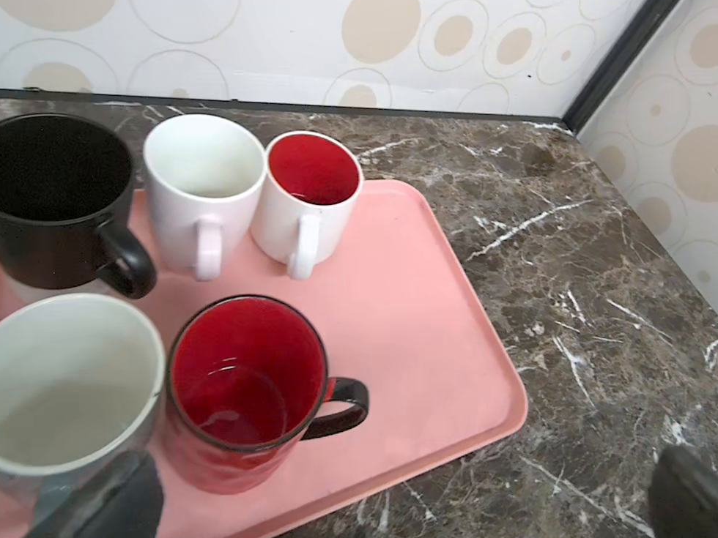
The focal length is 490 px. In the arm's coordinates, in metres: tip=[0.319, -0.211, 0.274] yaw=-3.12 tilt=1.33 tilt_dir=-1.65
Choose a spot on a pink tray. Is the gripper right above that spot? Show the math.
Pink tray: pixel (390, 303)
Going straight down, the gripper lands: below the picture
Offset right in the picture ≈ 0.089 m
Offset up in the picture ≈ 0.239 m
Picture right, in the arm's axes = (cos(yaw), sin(yaw)) = (cos(-3.12), sin(-3.12)) = (-1.000, -0.022)
Picture up, in the arm's axes = (-sin(yaw), cos(yaw)) = (0.022, -1.000)
Move = offset right × picture right + offset up × picture up = 0.089 × (-1.000, -0.022) + 0.239 × (0.022, -1.000) = (-0.084, -0.241) m
Target = tip + move = (0.319, -0.211) + (-0.084, -0.241) = (0.235, -0.452) m
Distance to move = √((-0.084)² + (-0.241)²) = 0.255 m
Lined up (within 0.02 m)? 0.255 ≥ 0.02, so no
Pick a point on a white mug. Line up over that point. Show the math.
White mug: pixel (204, 159)
Going straight down, the gripper lands: below the picture
Offset right in the picture ≈ -0.091 m
Offset up in the picture ≈ 0.260 m
Picture right, in the arm's axes = (cos(yaw), sin(yaw)) = (cos(-3.12), sin(-3.12)) = (-1.000, -0.022)
Picture up, in the arm's axes = (-sin(yaw), cos(yaw)) = (0.022, -1.000)
Move = offset right × picture right + offset up × picture up = -0.091 × (-1.000, -0.022) + 0.260 × (0.022, -1.000) = (0.097, -0.258) m
Target = tip + move = (0.319, -0.211) + (0.097, -0.258) = (0.416, -0.469) m
Distance to move = √(0.097² + (-0.258)²) = 0.276 m
Already lined up (within 0.02 m)? 0.276 ≥ 0.02, so no
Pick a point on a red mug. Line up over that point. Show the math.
Red mug: pixel (248, 389)
Going straight down, the gripper lands: below the picture
Offset right in the picture ≈ -0.017 m
Offset up in the picture ≈ 0.134 m
Picture right, in the arm's axes = (cos(yaw), sin(yaw)) = (cos(-3.12), sin(-3.12)) = (-1.000, -0.022)
Picture up, in the arm's axes = (-sin(yaw), cos(yaw)) = (0.022, -1.000)
Move = offset right × picture right + offset up × picture up = -0.017 × (-1.000, -0.022) + 0.134 × (0.022, -1.000) = (0.020, -0.134) m
Target = tip + move = (0.319, -0.211) + (0.020, -0.134) = (0.339, -0.345) m
Distance to move = √(0.020² + (-0.134)²) = 0.135 m
Already lined up (within 0.02 m)? 0.135 ≥ 0.02, so no
